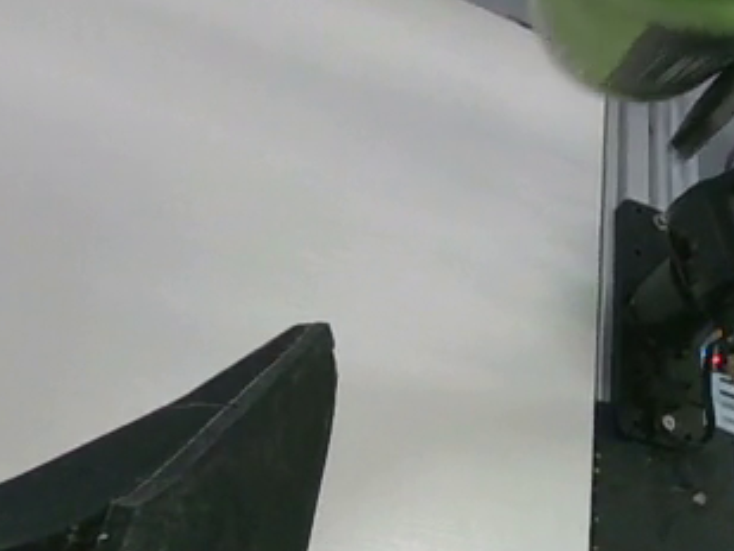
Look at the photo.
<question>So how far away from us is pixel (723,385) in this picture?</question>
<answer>657 millimetres.</answer>
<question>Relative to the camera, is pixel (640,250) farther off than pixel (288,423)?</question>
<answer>Yes.</answer>
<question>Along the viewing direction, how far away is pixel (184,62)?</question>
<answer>634 millimetres.</answer>
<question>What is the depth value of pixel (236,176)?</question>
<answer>604 millimetres.</answer>
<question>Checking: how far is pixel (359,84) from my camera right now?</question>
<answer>678 millimetres.</answer>
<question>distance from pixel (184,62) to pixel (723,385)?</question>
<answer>441 millimetres.</answer>
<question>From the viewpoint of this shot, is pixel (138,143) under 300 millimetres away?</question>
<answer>No.</answer>
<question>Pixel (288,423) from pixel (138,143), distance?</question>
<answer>489 millimetres.</answer>
